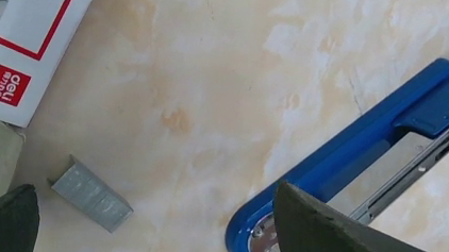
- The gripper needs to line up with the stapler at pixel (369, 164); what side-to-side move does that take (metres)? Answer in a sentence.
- The arm's lateral step to align the jaws with the stapler at pixel (369, 164) is 0.103 metres right.
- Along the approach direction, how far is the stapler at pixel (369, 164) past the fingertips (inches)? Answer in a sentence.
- Along where the gripper points, the separation between its tips and the stapler at pixel (369, 164) is 1.6 inches.
